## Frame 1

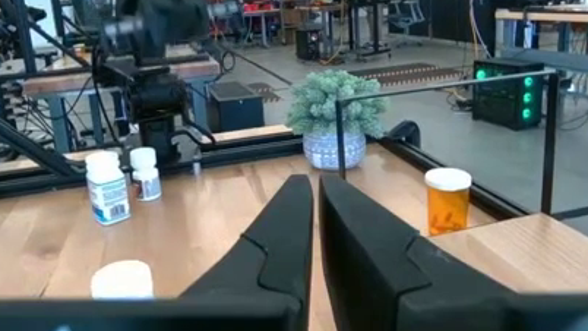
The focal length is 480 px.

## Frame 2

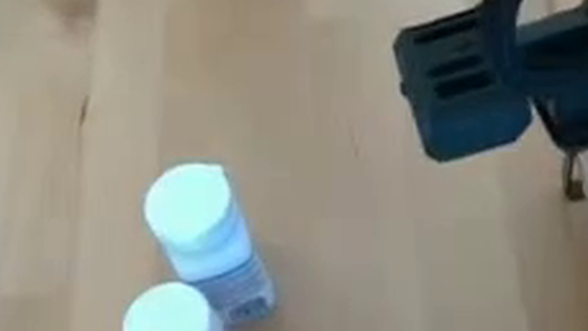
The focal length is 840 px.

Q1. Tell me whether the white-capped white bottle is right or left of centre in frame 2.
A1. left

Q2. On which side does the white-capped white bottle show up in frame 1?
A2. left

